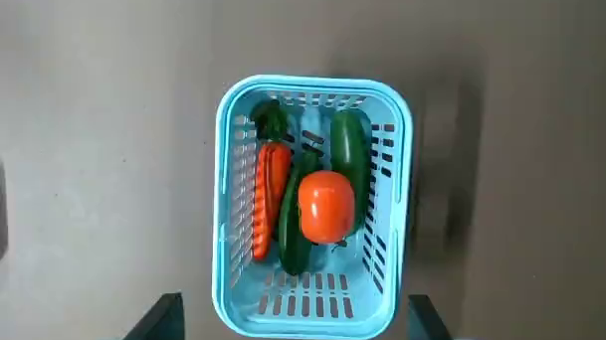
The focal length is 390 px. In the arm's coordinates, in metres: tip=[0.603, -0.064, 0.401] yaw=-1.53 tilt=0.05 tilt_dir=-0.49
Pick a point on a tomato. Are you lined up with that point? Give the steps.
Tomato: pixel (325, 205)
Going straight down, the gripper lands at: (307, 190)
Offset right in the image ≈ 0.021 m
Offset up in the image ≈ -0.015 m
Image right, in the arm's axes = (cos(yaw), sin(yaw)) = (cos(-1.53), sin(-1.53)) = (0.041, -0.999)
Image up, in the arm's axes = (-sin(yaw), cos(yaw)) = (0.999, 0.041)
Move = offset right × image right + offset up × image up = 0.021 × (0.041, -0.999) + (-0.015) × (0.999, 0.041) = (-0.014, -0.022) m
Target = tip + move = (0.603, -0.064) + (-0.014, -0.022) = (0.589, -0.086) m
Length of the move = √((-0.014)² + (-0.022)²) = 0.026 m
Lined up (within 0.02 m)? 0.026 ≥ 0.02, so no
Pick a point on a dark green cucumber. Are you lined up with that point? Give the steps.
Dark green cucumber: pixel (349, 150)
Going straight down, the gripper lands at: (307, 190)
Offset right in the image ≈ 0.055 m
Offset up in the image ≈ 0.046 m
Image right, in the arm's axes = (cos(yaw), sin(yaw)) = (cos(-1.53), sin(-1.53)) = (0.041, -0.999)
Image up, in the arm's axes = (-sin(yaw), cos(yaw)) = (0.999, 0.041)
Move = offset right × image right + offset up × image up = 0.055 × (0.041, -0.999) + 0.046 × (0.999, 0.041) = (0.048, -0.053) m
Target = tip + move = (0.603, -0.064) + (0.048, -0.053) = (0.651, -0.117) m
Length of the move = √(0.048² + (-0.053)²) = 0.072 m
Lined up (within 0.02 m)? 0.072 ≥ 0.02, so no
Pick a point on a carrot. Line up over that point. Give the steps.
Carrot: pixel (270, 190)
Going straight down, the gripper lands at: (307, 190)
Offset right in the image ≈ -0.049 m
Offset up in the image ≈ -0.007 m
Image right, in the arm's axes = (cos(yaw), sin(yaw)) = (cos(-1.53), sin(-1.53)) = (0.041, -0.999)
Image up, in the arm's axes = (-sin(yaw), cos(yaw)) = (0.999, 0.041)
Move = offset right × image right + offset up × image up = -0.049 × (0.041, -0.999) + (-0.007) × (0.999, 0.041) = (-0.009, 0.049) m
Target = tip + move = (0.603, -0.064) + (-0.009, 0.049) = (0.594, -0.015) m
Length of the move = √((-0.009)² + 0.049²) = 0.050 m
Lined up before moving (within 0.02 m)? 0.050 ≥ 0.02, so no
